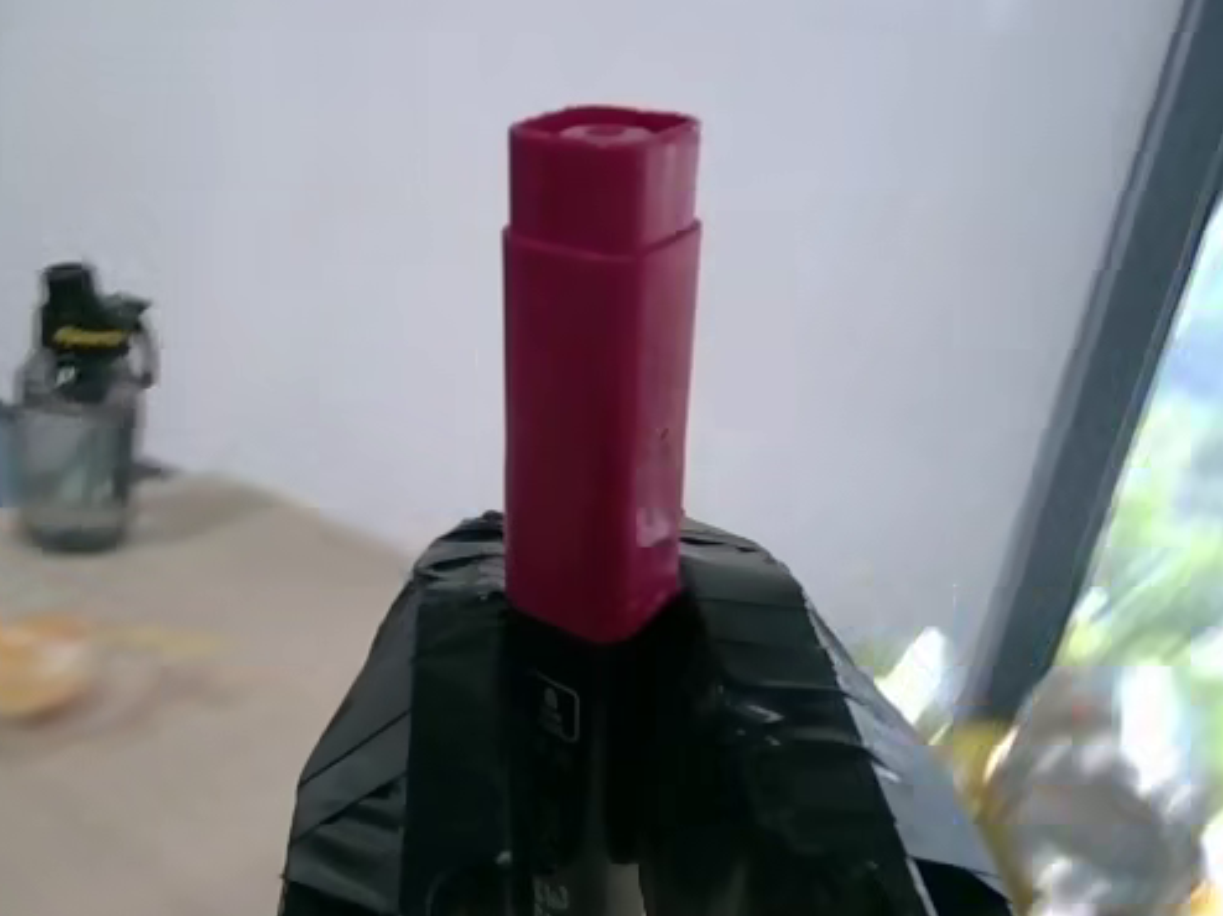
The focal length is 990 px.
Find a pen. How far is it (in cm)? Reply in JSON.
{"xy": [602, 454], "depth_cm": 6.6}
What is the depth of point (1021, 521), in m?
0.650
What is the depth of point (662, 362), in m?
0.065
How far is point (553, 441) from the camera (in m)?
0.067
